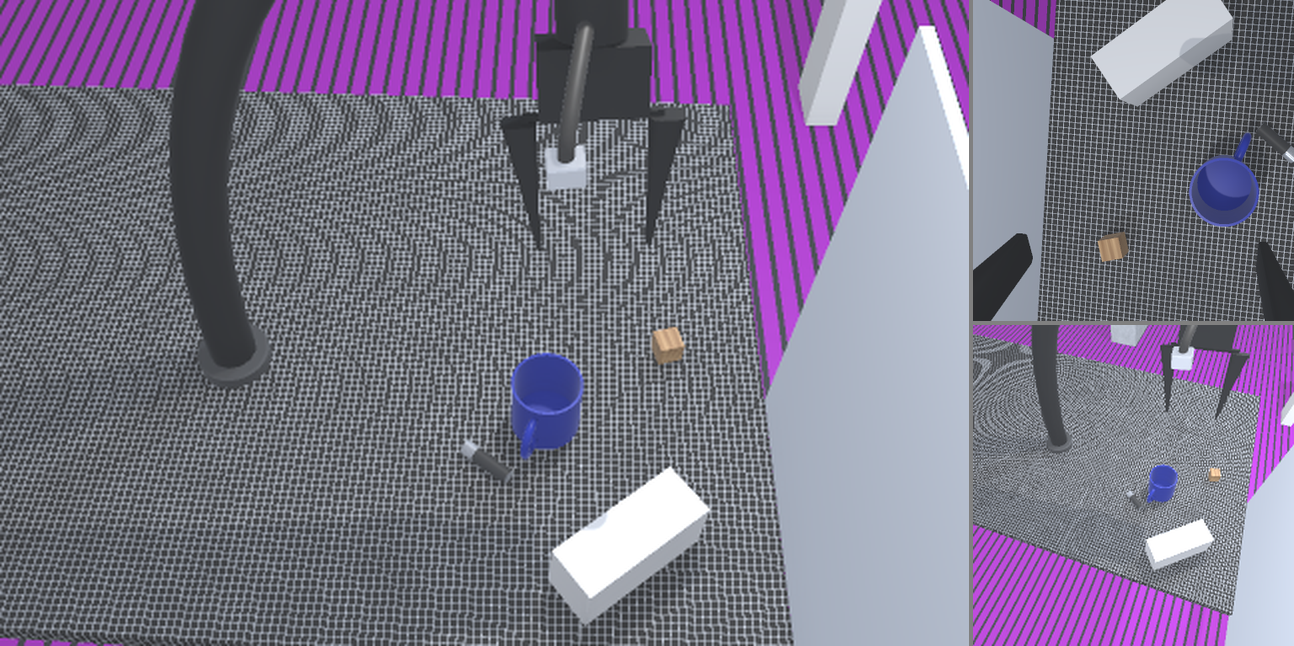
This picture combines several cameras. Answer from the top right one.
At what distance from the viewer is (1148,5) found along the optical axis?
479 millimetres

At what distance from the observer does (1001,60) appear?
79.9 centimetres

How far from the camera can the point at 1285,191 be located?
44.0 cm

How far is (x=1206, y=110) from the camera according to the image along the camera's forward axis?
18.30 inches

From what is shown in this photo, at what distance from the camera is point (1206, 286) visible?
47.9 cm

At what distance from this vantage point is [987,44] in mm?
756

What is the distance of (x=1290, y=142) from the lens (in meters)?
0.43

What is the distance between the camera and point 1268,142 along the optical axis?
43.1 centimetres
